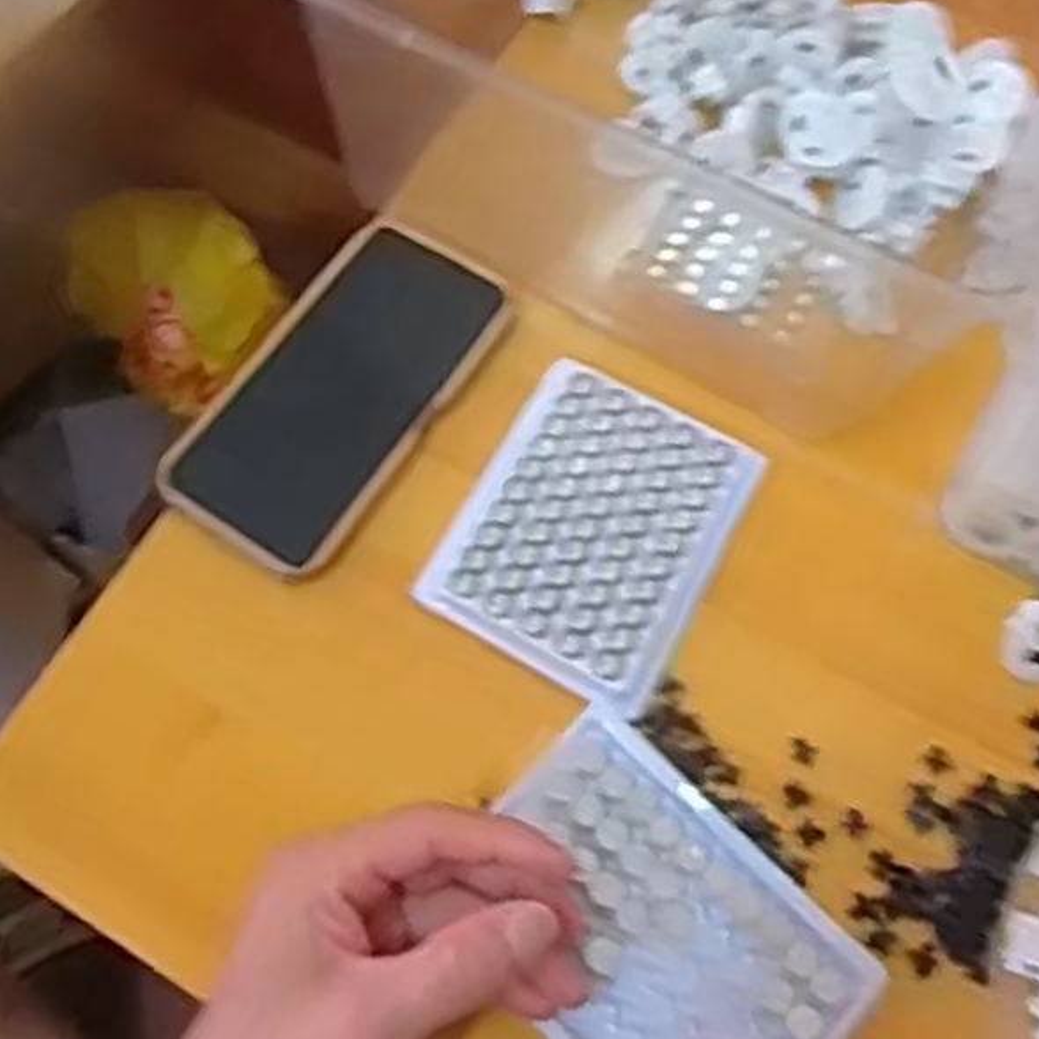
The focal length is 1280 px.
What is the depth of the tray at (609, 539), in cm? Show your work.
Opposite edges: (665, 404), (518, 662)
True span ≈ 12.1 cm
Span in pixels = √((665 − 518)² + (662 − 404)²) = 297 px
Distance from the camera = focal length × true span ÷ span in pixels = 1280 × 12.1 ÷ 297 = 52.1 cm
